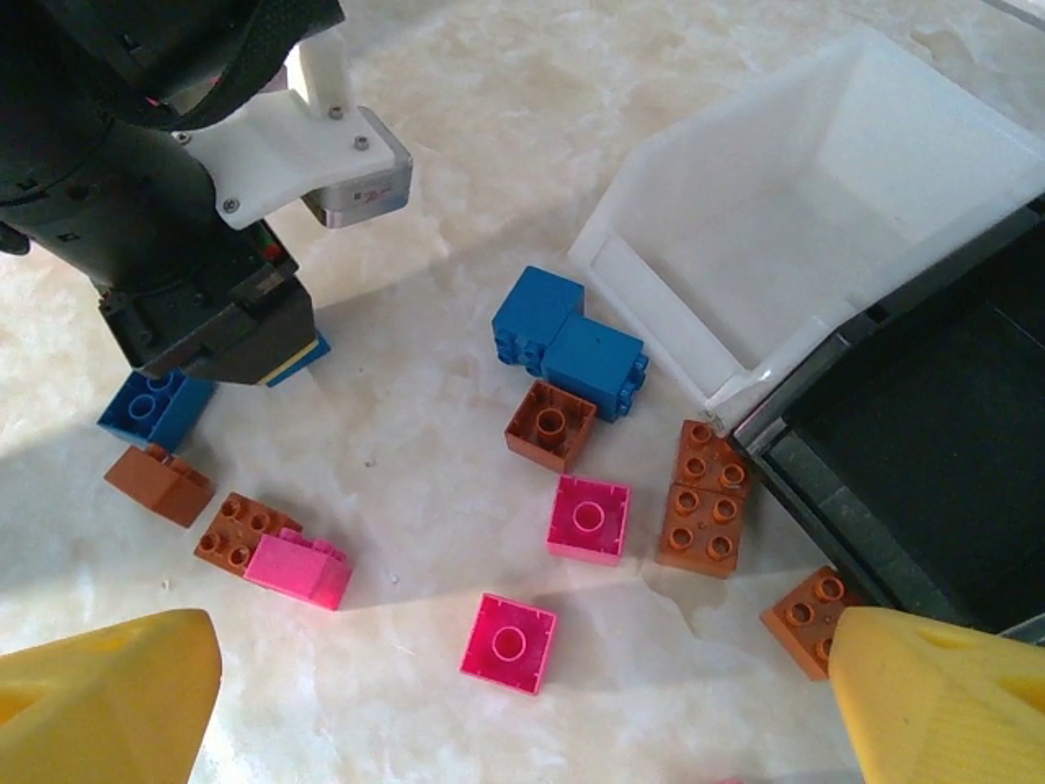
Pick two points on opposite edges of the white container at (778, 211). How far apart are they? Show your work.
True size ~ 18.6 cm
Endpoints: (632, 327), (953, 83)
Apparent size = sqrt((953 - 632)**2 + (327 - 83)**2) = 403 px
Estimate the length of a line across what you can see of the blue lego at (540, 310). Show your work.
True size ~ 5.0 cm
Endpoints: (506, 364), (561, 278)
Apparent size = sqrt((561 - 506)**2 + (364 - 278)**2) = 102 px
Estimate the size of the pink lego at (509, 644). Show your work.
True size ~ 3.0 cm
Endpoints: (498, 682), (522, 604)
Apparent size = sqrt((522 - 498)**2 + (682 - 604)**2) = 82 px
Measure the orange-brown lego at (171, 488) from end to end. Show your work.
True size ~ 4.3 cm
Endpoints: (122, 456), (202, 509)
Apparent size = sqrt((202 - 122)**2 + (509 - 456)**2) = 96 px
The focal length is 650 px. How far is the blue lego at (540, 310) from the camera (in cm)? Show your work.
Depth = focal length * true size / apparent size = 650 * 5.0 / 102 = 31.9 cm
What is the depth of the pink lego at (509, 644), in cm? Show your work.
Depth = focal length * true size / apparent size = 650 * 3.0 / 82 = 23.8 cm
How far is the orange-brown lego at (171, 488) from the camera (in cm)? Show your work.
Depth = focal length * true size / apparent size = 650 * 4.3 / 96 = 29.1 cm
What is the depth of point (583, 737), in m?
0.255
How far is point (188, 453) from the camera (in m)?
0.324
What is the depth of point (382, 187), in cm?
26.3
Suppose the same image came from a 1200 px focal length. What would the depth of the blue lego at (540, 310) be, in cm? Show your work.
Depth = focal length * true size / apparent size = 1200 * 5.0 / 102 = 58.8 cm
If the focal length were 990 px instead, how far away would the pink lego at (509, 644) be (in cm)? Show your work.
Depth = focal length * true size / apparent size = 990 * 3.0 / 82 = 36.2 cm
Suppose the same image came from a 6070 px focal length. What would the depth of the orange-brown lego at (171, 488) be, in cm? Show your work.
Depth = focal length * true size / apparent size = 6070 * 4.3 / 96 = 271.9 cm
